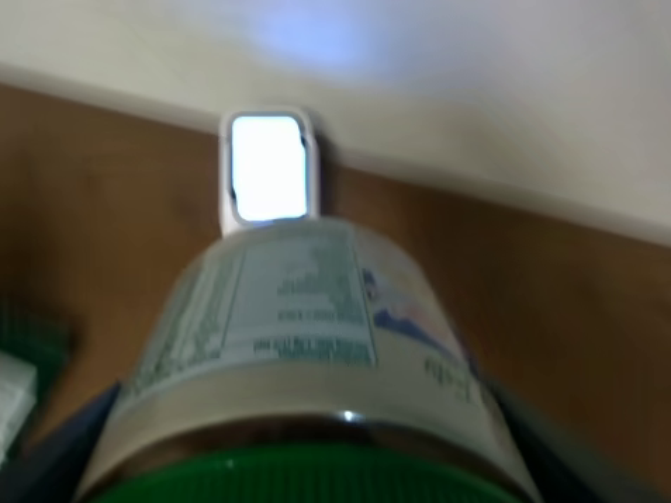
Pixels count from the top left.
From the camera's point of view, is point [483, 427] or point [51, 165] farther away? Point [51, 165].
